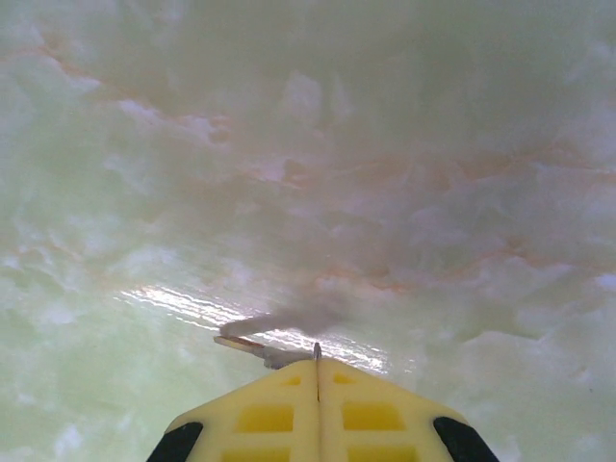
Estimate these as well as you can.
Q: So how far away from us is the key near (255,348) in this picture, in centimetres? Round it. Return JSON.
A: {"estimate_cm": 14}
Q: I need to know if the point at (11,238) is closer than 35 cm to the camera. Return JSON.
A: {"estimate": true}
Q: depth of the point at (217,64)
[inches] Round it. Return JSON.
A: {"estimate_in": 5}
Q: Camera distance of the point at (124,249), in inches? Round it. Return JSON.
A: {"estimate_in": 6}
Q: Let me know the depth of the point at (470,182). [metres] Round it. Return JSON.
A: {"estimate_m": 0.13}
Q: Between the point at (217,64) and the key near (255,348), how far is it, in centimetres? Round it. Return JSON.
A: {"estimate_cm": 10}
